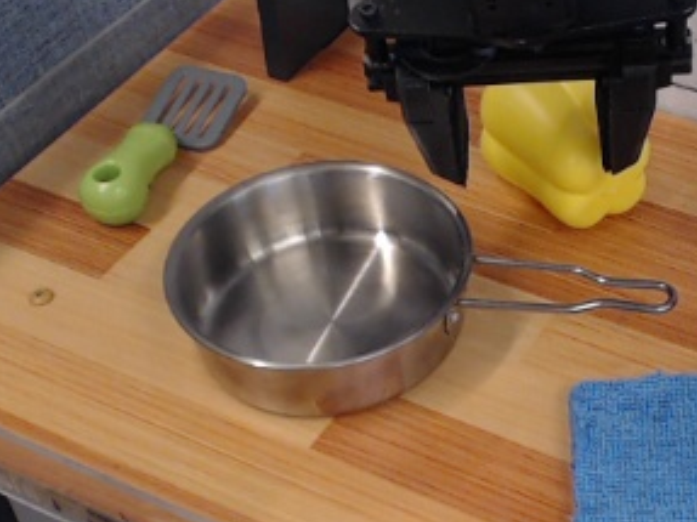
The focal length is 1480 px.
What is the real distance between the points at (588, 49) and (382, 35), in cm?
6.3
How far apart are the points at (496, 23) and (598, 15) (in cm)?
3.1
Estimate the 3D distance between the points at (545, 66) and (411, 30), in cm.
4.4
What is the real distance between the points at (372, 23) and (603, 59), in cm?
7.0
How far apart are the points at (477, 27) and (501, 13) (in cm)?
1.0
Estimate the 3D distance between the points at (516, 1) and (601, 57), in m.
0.040
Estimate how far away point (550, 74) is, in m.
0.455
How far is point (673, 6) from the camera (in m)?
0.435
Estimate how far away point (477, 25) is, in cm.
42.9
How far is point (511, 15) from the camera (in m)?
0.425
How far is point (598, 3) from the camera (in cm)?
43.7
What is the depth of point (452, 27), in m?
0.434
